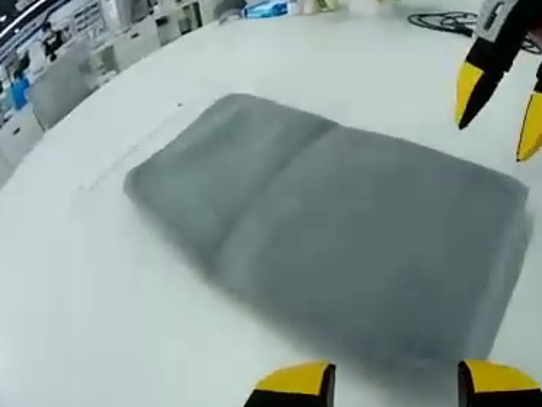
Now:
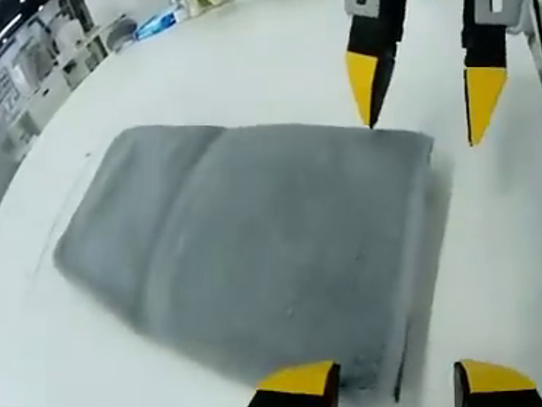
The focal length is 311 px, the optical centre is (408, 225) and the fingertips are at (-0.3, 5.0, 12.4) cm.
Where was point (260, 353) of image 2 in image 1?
[339, 331]
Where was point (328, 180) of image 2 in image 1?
[432, 197]
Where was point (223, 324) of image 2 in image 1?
[308, 296]
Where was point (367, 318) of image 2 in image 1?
[448, 325]
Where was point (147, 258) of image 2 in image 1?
[236, 216]
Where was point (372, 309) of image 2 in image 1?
[453, 319]
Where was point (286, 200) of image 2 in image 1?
[391, 204]
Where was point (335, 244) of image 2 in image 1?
[431, 255]
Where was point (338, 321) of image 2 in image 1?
[420, 322]
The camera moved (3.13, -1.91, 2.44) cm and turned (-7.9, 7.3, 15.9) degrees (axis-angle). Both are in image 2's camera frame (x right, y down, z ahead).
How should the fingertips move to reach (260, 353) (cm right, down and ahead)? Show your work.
Same point in image 1: (339, 331)
Lens distortion: too large to triangulate
Estimated depth ~ 13.6 cm
Right of the camera ~ -7.6 cm
Down from the camera ~ 6.6 cm
From the fingertips = (right, down, depth) - fingertips = (-7.6, 6.6, 13.6) - (-0.3, 5.0, 12.4) = (-7.3, 1.6, 1.2) cm
Between the fingers? no
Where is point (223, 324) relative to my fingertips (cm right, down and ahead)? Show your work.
Same point in image 1: (308, 296)
Lens distortion: too large to triangulate
Estimated depth ~ 14.4 cm
Right of the camera ~ -10.3 cm
Down from the camera ~ 5.5 cm
From the fingertips = (right, down, depth) - fingertips = (-10.3, 5.5, 14.4) - (-0.3, 5.0, 12.4) = (-10.0, 0.5, 2.0) cm
Between the fingers? no
